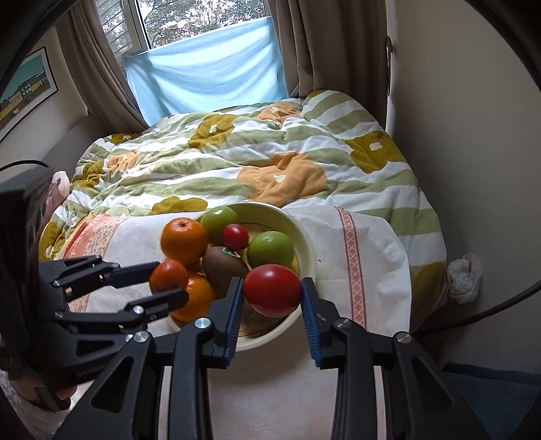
Does the red tomato at (272, 290) appear closer to the camera than the spot at pixel (164, 96) in this picture? Yes or no?
Answer:
yes
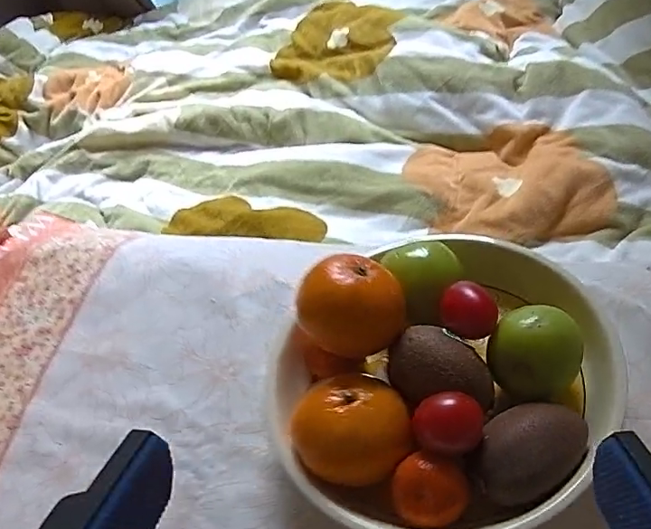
Does the bowl at (605, 355) appear closer to the camera than the bed at (379, 120) in this picture? Yes or no?
Answer:
yes
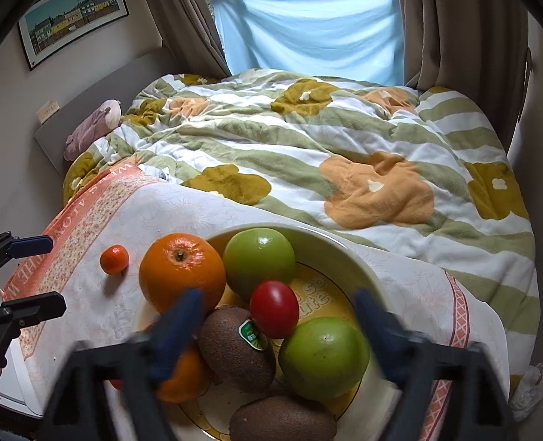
Does the red tomato at (274, 309) appear closer to the camera than the spot at pixel (161, 139) in this picture? Yes or no?
Answer:
yes
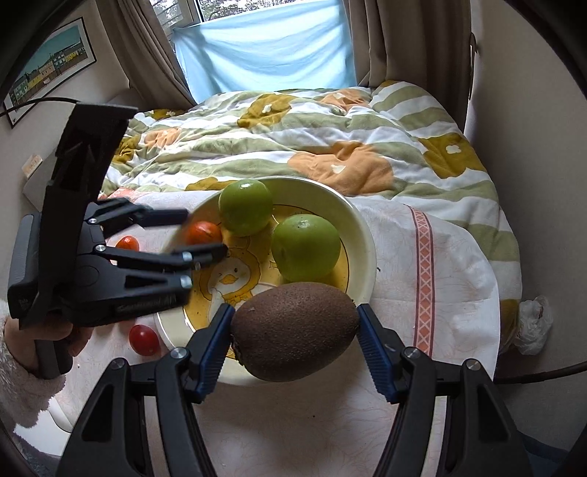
Does the brown kiwi at (295, 330) appear closer to the camera than the tangerine at (202, 231) in this picture? Yes or no?
Answer:
yes
